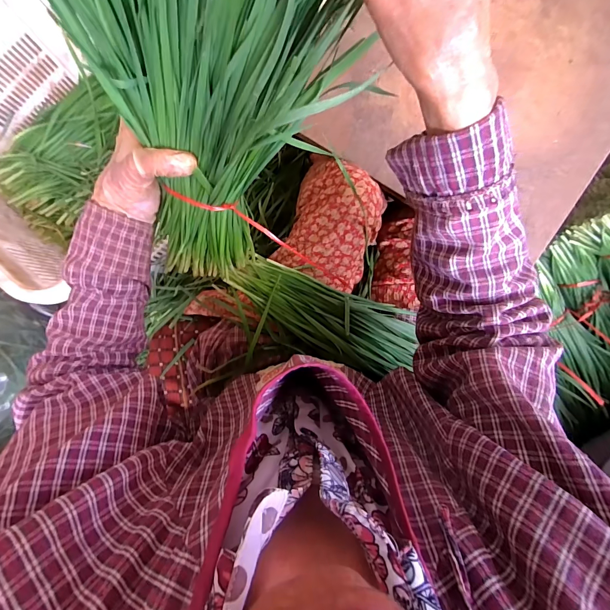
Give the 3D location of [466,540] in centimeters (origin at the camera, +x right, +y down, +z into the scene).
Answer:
(8.7, 12.7, 17.9)

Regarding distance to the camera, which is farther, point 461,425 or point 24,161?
point 24,161

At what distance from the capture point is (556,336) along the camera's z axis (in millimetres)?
635

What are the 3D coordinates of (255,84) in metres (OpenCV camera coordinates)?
(-0.036, -0.161, 0.241)

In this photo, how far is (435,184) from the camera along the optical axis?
0.226 m

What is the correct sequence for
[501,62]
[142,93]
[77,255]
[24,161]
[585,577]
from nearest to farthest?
[585,577]
[142,93]
[77,255]
[501,62]
[24,161]

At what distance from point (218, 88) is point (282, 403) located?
0.262 meters

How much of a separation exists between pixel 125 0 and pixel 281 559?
1.064 ft

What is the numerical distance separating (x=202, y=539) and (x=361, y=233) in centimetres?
39.2

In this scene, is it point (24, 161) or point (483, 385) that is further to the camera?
point (24, 161)

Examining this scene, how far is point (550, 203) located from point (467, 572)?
0.486 metres

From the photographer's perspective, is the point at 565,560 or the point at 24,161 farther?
the point at 24,161

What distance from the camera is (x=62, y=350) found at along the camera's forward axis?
325 millimetres

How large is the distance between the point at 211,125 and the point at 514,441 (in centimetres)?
31.4

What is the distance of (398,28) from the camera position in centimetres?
17.1

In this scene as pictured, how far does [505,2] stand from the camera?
0.502 m

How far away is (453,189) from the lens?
219mm

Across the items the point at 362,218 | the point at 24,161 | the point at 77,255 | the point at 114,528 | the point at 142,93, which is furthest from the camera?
the point at 24,161

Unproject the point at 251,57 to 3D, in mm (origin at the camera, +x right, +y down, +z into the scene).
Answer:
(-37, -169, 225)

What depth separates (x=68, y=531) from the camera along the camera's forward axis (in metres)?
0.180

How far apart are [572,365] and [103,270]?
2.597 ft

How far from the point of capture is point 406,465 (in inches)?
9.32

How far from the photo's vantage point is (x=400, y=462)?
0.791 ft
